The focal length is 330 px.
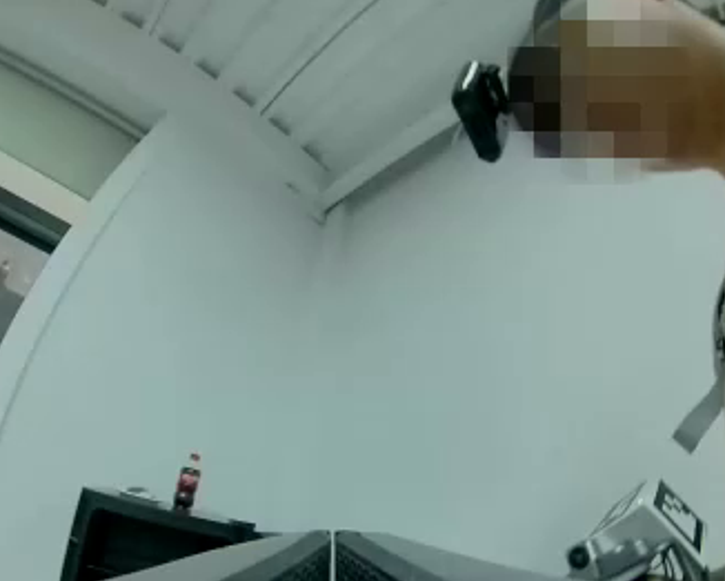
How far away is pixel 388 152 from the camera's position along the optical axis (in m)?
1.813

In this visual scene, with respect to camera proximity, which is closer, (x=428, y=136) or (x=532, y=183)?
(x=532, y=183)

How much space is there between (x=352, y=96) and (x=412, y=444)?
171.4cm

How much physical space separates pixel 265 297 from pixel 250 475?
2.579 ft

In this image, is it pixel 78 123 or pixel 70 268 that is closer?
pixel 70 268

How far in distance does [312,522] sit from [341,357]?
0.639 m

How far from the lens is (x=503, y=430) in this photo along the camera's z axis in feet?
2.569

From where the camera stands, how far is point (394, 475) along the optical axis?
2.895 feet

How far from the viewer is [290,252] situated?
1.743 meters

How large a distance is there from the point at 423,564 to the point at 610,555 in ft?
0.726

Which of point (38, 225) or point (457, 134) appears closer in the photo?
point (38, 225)

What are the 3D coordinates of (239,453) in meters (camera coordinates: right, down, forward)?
(-0.461, 0.597, 1.098)

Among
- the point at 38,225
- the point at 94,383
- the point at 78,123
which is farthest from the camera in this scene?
the point at 78,123

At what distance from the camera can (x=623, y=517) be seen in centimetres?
18.5

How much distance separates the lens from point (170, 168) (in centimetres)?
137.8

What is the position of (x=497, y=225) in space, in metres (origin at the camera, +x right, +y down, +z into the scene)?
(0.481, -0.242, 1.213)

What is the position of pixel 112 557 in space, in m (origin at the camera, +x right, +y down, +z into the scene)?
(-0.562, 0.573, 0.472)

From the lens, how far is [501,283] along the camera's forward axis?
1.062m

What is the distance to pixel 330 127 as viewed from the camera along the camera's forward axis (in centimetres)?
191.4

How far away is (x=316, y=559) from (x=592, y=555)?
24.0cm

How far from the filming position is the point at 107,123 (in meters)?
1.409

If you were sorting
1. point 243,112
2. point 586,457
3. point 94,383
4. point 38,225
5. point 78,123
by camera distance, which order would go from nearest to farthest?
point 586,457 → point 94,383 → point 38,225 → point 78,123 → point 243,112

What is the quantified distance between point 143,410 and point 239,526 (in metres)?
0.572
